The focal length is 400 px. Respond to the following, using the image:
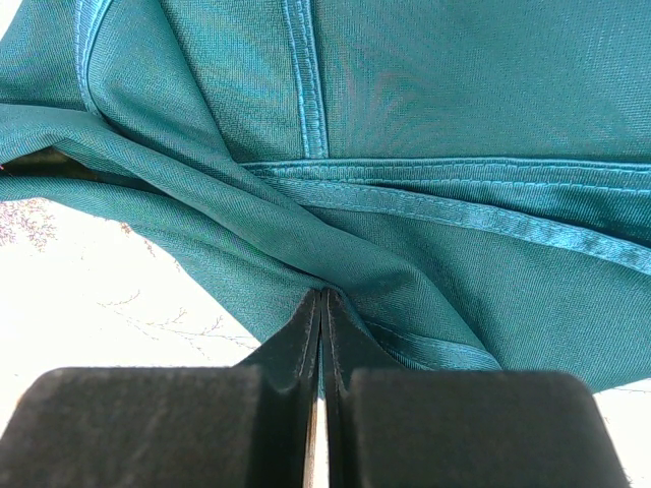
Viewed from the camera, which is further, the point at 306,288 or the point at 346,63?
the point at 306,288

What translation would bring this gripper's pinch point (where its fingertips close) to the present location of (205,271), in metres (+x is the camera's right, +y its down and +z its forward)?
(-0.045, -0.010, 0.004)

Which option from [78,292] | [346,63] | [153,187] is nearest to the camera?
[346,63]

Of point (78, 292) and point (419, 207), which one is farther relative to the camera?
point (78, 292)

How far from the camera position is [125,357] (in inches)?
8.54

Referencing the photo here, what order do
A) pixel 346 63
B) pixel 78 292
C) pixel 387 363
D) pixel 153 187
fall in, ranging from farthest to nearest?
1. pixel 78 292
2. pixel 153 187
3. pixel 346 63
4. pixel 387 363

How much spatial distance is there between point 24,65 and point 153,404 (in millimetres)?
158

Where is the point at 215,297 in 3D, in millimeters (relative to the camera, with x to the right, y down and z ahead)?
(-44, 19, 159)

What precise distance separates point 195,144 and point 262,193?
27mm

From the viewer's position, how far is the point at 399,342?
134 millimetres

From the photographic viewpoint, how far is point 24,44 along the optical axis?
0.134m

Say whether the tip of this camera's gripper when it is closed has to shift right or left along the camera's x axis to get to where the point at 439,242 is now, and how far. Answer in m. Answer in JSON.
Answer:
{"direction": "right", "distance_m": 0.038}

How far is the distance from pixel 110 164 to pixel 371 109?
88mm

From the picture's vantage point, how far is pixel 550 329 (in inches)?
5.06

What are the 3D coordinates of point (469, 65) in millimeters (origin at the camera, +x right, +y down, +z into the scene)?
(39, -49, 107)

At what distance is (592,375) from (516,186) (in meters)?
0.069

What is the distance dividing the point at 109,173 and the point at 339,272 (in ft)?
0.285

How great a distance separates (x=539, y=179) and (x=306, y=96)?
2.87 inches

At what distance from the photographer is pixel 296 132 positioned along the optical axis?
0.130m

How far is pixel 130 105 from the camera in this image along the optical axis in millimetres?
128

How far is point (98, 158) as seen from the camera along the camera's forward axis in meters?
0.131

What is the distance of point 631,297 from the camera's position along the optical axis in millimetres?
117

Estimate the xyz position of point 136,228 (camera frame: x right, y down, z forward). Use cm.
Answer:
(-7.2, -0.8, 15.2)

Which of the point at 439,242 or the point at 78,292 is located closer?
the point at 439,242

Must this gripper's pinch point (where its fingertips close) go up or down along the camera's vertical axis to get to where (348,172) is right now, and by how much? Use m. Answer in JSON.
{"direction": "up", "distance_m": 0.044}

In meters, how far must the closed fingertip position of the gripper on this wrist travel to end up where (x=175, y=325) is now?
0.085

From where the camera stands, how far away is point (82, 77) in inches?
5.09
